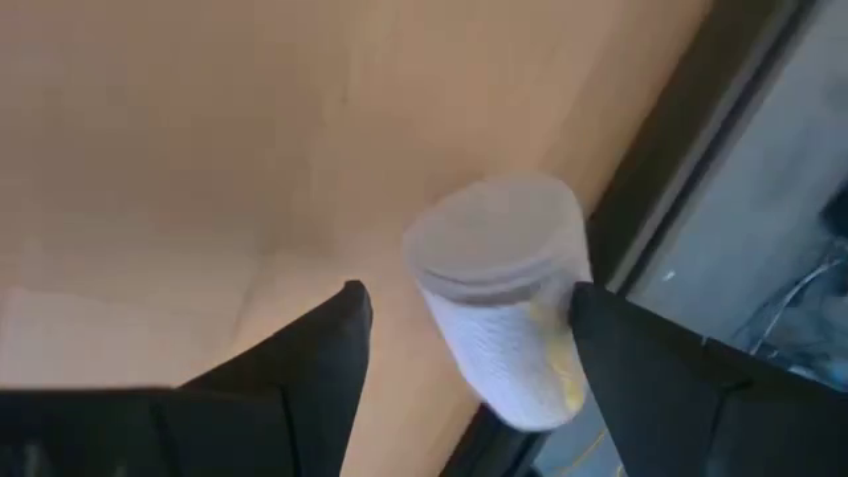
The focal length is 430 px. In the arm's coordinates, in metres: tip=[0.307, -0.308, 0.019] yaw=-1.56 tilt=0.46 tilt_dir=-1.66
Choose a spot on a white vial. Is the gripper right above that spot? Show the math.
White vial: pixel (504, 298)
Going straight down, the gripper lands at: (464, 307)
Error right in the image ≈ 0.004 m
Error up in the image ≈ 0.008 m
Image right, in the arm's axes = (cos(yaw), sin(yaw)) = (cos(-1.56), sin(-1.56)) = (0.011, -1.000)
Image up, in the arm's axes = (-sin(yaw), cos(yaw)) = (1.000, 0.011)
Move = error right × image right + error up × image up = 0.004 × (0.011, -1.000) + 0.008 × (1.000, 0.011) = (0.008, -0.004) m
Target = tip + move = (0.307, -0.308) + (0.008, -0.004) = (0.315, -0.312) m
Distance to move = √(0.008² + (-0.004)²) = 0.009 m
Lined up (within 0.02 m)? 0.009 < 0.02, so yes
